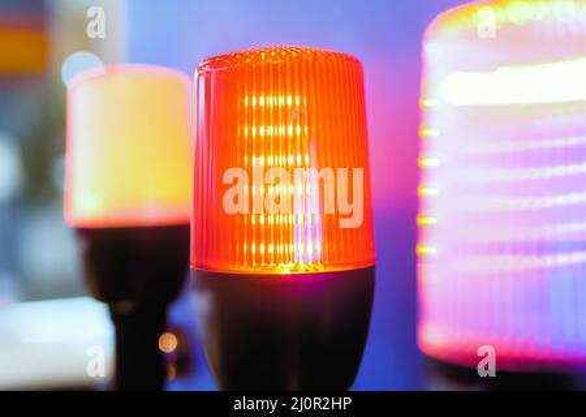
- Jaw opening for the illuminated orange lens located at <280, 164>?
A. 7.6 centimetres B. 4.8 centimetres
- A
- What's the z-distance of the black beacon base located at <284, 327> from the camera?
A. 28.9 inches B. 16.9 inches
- B
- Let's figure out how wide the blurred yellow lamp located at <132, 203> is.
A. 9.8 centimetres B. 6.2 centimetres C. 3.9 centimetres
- B
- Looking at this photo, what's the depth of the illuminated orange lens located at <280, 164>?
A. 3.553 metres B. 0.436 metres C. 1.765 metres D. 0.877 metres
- B
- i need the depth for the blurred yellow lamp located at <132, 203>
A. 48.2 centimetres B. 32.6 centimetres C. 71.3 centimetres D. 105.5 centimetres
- A
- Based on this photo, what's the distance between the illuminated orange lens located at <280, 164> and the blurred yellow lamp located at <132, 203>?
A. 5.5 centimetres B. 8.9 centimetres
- B
